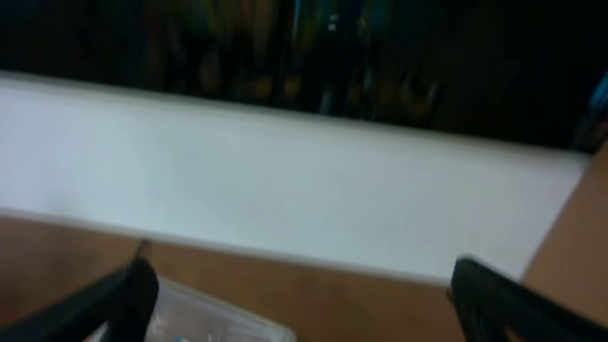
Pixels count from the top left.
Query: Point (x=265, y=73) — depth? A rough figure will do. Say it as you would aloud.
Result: sixty-three centimetres
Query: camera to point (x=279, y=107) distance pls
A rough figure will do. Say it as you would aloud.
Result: sixty-five centimetres
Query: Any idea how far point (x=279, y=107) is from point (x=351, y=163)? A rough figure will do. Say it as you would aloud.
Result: twenty centimetres
